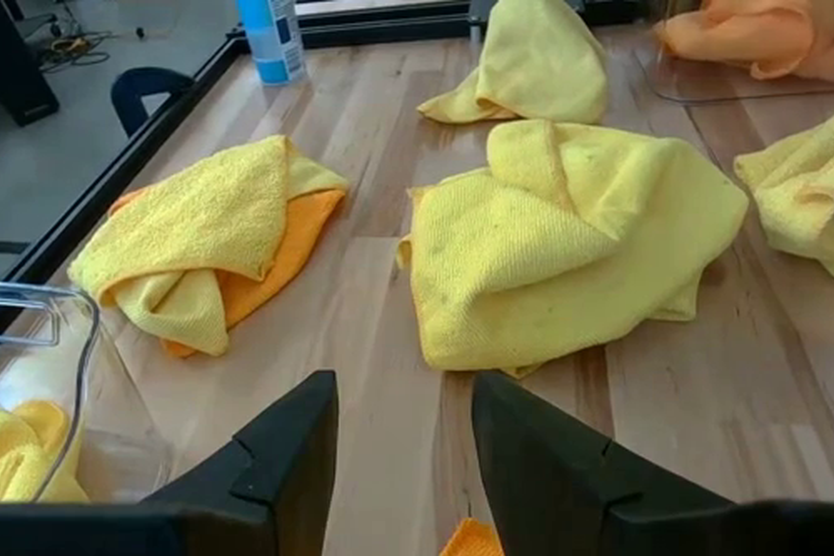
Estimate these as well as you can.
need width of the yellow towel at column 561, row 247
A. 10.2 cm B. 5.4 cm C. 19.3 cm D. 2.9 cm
C.
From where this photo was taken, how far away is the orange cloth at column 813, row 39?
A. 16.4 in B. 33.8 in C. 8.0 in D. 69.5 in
A.
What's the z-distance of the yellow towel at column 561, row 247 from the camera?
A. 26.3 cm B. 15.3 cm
A.
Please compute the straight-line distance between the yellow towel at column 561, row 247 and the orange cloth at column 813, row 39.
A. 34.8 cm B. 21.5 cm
A.
